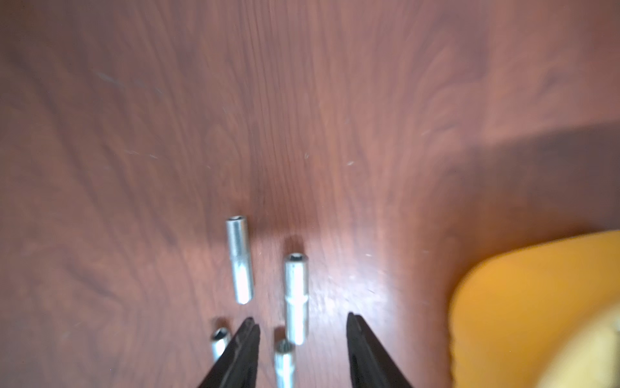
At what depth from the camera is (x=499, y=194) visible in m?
0.136

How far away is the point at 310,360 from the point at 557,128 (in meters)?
0.207

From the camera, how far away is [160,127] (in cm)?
11.9

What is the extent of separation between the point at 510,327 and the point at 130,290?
0.677ft

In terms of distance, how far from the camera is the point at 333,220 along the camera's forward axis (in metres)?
0.133

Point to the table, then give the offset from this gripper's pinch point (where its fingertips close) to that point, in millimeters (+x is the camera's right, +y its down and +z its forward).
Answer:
(335, 118), offset (17, -92, 28)

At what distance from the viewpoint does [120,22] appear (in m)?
0.110

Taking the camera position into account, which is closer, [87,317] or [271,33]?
[271,33]

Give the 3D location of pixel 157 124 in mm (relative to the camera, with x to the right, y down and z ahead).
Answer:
(-82, -37, 119)

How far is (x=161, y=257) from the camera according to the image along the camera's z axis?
13.1cm

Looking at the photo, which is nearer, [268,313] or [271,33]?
[271,33]

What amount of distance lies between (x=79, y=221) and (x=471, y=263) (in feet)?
0.795

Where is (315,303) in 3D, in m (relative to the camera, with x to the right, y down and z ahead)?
(0.006, 0.065, 0.141)

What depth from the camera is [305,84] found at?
120mm

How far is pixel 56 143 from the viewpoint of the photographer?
0.118m

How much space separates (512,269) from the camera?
12.5 centimetres

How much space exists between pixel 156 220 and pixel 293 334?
0.103 m
